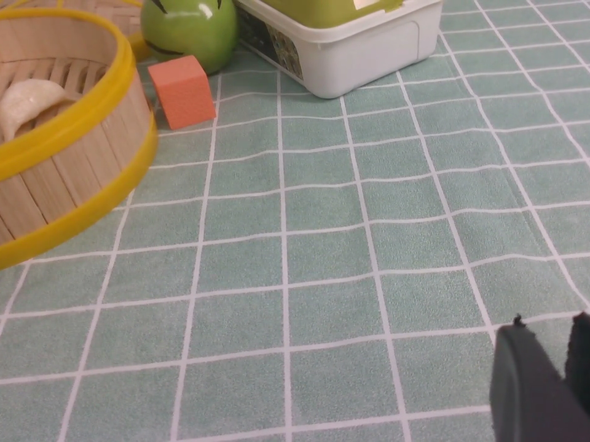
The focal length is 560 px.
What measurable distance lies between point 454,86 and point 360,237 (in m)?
0.17

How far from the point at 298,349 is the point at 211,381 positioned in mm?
42

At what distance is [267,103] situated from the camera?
16.74 inches

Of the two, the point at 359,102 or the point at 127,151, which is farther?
the point at 359,102

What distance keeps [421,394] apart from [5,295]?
0.740ft

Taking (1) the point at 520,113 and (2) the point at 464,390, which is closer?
(2) the point at 464,390

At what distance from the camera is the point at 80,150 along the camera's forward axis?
32.3 centimetres

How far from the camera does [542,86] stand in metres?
0.40

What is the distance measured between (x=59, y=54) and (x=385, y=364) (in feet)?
1.20

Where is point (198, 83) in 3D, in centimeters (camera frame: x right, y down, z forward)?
(-6.8, -9.7, 40.0)

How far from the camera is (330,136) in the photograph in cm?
38.4

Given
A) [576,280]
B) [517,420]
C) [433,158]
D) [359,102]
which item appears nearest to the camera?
[517,420]

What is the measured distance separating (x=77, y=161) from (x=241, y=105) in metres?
0.14

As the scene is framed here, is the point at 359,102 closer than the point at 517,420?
No

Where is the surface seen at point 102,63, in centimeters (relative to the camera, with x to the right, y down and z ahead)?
(-14.5, -11.9, 43.5)

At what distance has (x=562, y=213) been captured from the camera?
0.983 feet

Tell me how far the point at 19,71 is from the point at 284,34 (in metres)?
0.21

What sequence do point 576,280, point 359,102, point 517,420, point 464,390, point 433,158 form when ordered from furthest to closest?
point 359,102 → point 433,158 → point 576,280 → point 464,390 → point 517,420

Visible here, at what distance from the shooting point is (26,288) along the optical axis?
1.025 feet

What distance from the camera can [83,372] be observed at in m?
0.27

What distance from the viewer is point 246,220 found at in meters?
0.33

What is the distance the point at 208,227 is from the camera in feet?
1.08

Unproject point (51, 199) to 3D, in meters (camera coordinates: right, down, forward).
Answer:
(-0.135, -0.012, 0.321)
